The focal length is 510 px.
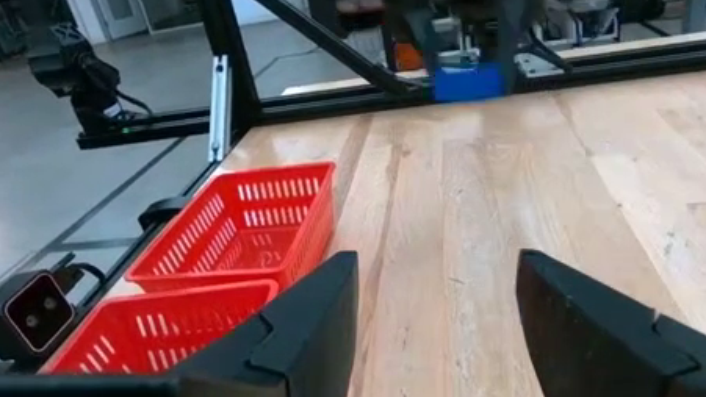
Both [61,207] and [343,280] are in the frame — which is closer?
[343,280]

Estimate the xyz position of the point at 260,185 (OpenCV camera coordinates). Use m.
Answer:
(-0.080, -0.012, 0.451)

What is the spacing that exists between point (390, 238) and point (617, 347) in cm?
35.3

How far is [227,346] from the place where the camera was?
0.217 ft

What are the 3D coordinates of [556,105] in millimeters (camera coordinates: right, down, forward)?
(246, -113, 595)

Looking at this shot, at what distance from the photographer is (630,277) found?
31.9 cm

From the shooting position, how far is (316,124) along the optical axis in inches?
27.68

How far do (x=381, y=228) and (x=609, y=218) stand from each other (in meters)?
0.182

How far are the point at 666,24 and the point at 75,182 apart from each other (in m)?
3.867

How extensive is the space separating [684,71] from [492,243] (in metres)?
0.434

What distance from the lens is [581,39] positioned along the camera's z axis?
2.065 meters

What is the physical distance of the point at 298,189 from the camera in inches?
17.47

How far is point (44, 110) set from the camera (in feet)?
15.065

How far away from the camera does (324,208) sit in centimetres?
40.5

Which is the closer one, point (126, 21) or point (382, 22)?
point (382, 22)

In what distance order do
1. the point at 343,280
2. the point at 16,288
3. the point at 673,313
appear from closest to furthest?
1. the point at 343,280
2. the point at 673,313
3. the point at 16,288

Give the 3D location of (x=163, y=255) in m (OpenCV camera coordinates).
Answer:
(-0.134, 0.040, 0.371)

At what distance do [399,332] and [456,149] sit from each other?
27.4cm

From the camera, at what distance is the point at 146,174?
9.608 feet

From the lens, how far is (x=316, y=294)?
0.083 meters

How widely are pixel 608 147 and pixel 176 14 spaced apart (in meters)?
5.319

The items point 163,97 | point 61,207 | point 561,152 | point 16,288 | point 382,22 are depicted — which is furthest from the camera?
point 163,97
